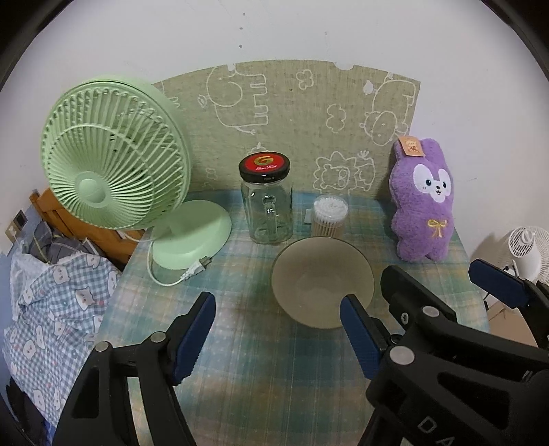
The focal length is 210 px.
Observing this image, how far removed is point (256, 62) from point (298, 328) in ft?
1.333

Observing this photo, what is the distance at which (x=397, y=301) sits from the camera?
0.077 metres

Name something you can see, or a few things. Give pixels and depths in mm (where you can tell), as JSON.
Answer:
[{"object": "purple plush rabbit", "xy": [423, 202], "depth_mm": 275}, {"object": "green desk fan", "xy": [113, 171], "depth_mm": 147}, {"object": "glass jar", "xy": [266, 205]}, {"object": "green plaid tablecloth", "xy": [240, 360], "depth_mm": 238}]

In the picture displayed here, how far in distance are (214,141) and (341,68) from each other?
0.268 m

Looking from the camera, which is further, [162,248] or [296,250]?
[162,248]

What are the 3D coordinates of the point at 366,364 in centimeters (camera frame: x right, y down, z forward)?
(3.6, 5.0, 6.8)

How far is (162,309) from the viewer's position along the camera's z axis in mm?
285

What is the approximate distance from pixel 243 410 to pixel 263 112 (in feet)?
1.461

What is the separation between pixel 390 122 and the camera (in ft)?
0.957

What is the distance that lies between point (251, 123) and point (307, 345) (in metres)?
0.365

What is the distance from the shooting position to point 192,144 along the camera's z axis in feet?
1.225

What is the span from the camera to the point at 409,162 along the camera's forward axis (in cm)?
28.1

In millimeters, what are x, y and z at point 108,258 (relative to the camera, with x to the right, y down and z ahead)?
(-761, 86, 727)

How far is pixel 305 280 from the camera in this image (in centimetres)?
27.6

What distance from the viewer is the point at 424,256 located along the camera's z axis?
0.323m

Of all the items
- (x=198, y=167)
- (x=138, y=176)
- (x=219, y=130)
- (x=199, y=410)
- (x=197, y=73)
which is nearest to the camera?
(x=138, y=176)

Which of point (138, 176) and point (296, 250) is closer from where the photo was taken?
point (138, 176)

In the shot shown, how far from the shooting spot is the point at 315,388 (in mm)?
208
